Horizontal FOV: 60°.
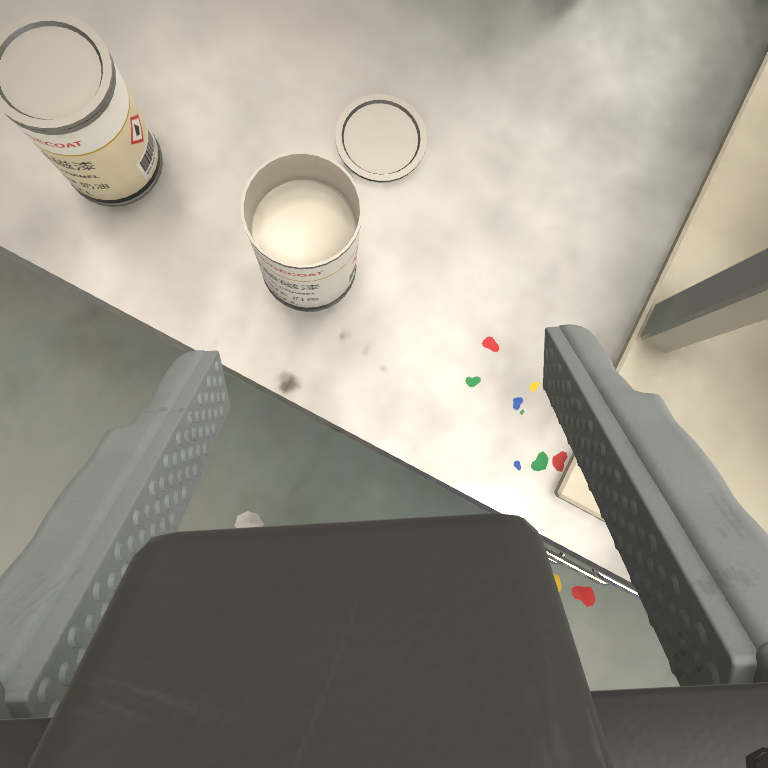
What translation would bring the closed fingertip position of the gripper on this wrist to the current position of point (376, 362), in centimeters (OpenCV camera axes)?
(-0.6, -1.5, 42.6)

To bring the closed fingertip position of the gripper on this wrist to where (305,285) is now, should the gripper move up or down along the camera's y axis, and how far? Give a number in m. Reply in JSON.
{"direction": "up", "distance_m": 0.072}

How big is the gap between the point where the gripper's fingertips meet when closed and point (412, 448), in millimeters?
425

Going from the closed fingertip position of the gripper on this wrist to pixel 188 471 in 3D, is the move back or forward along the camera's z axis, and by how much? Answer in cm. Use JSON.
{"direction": "back", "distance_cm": 3.2}

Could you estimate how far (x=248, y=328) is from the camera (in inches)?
23.23

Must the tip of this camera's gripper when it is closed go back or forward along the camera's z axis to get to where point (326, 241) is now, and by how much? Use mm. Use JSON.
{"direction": "forward", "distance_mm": 341}

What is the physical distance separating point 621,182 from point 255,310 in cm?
36.9

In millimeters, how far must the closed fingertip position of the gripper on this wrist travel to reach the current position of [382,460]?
1284

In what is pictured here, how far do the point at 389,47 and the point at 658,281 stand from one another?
33.8cm

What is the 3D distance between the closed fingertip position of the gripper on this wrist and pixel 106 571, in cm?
8.7

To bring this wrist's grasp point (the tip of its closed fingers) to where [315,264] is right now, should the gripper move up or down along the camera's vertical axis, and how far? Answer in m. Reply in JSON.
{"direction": "up", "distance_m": 0.080}

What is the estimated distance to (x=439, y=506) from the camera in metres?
1.44

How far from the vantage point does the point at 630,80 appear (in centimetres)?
64.8

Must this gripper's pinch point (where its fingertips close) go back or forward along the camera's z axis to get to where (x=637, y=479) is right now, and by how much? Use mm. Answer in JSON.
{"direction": "back", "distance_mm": 63}

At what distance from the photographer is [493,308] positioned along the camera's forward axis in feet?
2.00

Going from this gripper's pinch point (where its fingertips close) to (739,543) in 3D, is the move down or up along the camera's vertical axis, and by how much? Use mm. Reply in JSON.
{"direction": "down", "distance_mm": 26}

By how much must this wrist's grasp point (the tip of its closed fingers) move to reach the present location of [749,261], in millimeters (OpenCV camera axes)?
(257, -82, 295)

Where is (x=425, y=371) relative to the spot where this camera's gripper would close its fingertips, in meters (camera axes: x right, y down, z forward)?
(0.038, -0.007, 0.429)

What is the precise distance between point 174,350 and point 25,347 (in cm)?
31.2

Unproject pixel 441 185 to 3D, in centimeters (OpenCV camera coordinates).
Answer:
(5.4, -18.6, 62.0)
